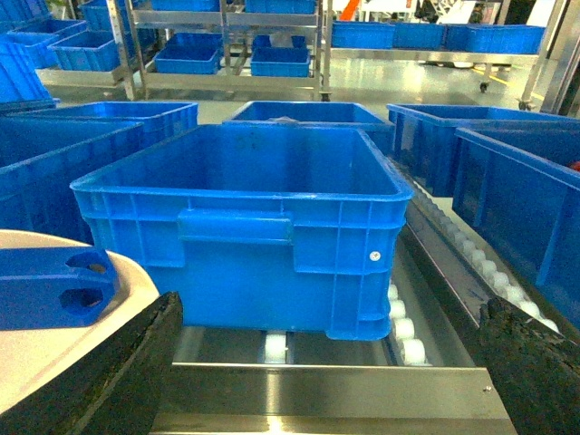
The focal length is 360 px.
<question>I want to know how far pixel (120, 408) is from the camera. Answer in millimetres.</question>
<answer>71 millimetres</answer>
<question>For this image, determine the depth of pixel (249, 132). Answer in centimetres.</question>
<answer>71.2 centimetres</answer>
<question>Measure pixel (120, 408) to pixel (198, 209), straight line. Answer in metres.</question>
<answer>0.263 metres</answer>
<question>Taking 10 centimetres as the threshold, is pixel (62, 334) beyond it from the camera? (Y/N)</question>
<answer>Y</answer>
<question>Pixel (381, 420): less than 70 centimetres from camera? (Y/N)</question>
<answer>Y</answer>
